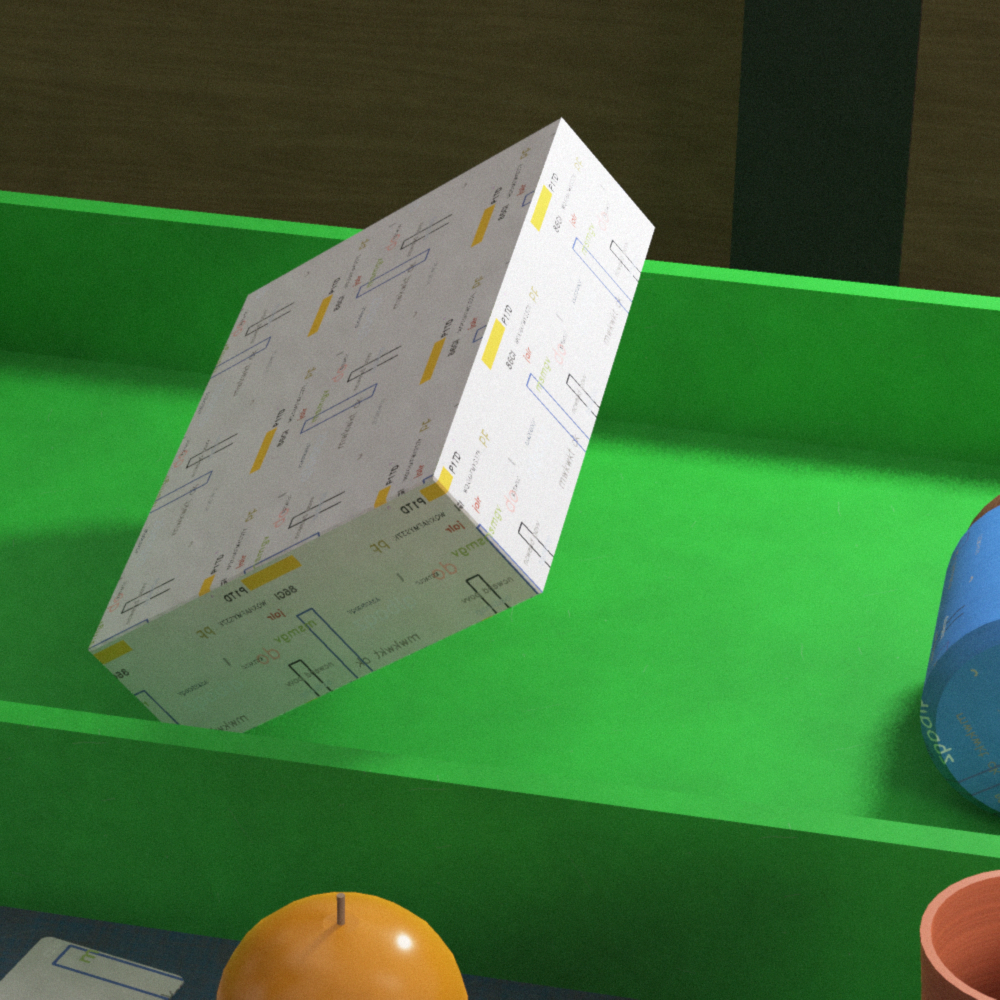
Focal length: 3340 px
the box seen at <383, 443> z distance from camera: 3.7 feet.
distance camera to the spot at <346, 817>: 3.6 feet.
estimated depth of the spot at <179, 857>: 3.6 feet.
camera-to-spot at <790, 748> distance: 4.0 feet.
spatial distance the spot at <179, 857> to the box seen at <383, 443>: 0.5 feet.
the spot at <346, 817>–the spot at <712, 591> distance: 0.9 feet.
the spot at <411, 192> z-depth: 12.1 feet.
